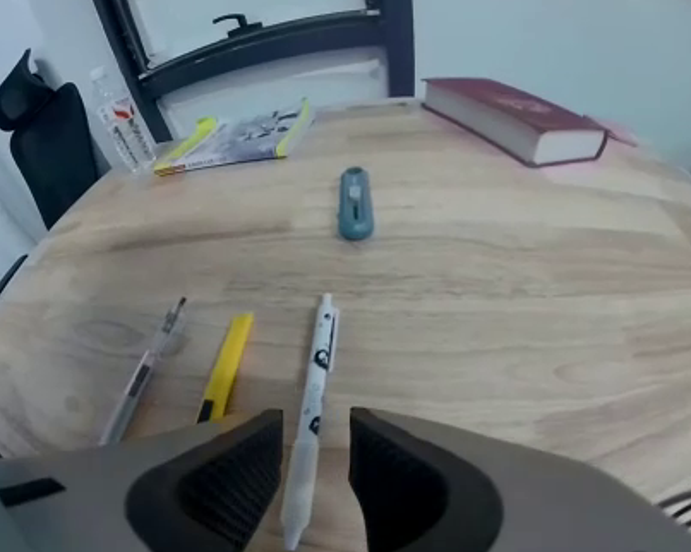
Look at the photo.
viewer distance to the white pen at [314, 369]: 14 cm.
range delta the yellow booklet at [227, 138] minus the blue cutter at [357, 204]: 18 cm.
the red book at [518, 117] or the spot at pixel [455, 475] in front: The spot at pixel [455, 475].
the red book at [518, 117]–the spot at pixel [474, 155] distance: 8 cm.
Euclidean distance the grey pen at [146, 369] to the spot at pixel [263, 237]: 15 cm.
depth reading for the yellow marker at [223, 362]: 15 cm.
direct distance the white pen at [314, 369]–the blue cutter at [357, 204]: 15 cm.
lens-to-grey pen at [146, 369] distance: 15 cm.
